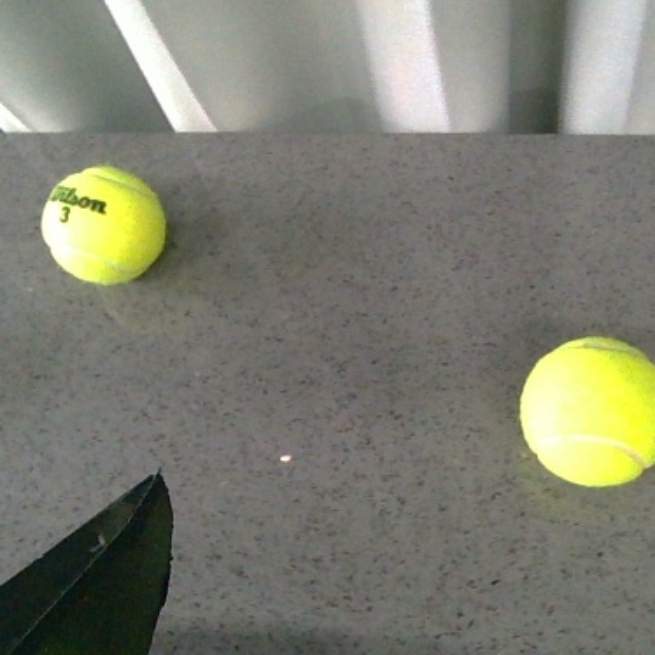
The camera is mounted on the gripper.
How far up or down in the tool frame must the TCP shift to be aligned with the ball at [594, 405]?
Move 4.0 inches down.

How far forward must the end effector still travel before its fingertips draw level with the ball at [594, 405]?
About 6.7 inches along the axis.

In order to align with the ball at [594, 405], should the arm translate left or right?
Right, no doubt.

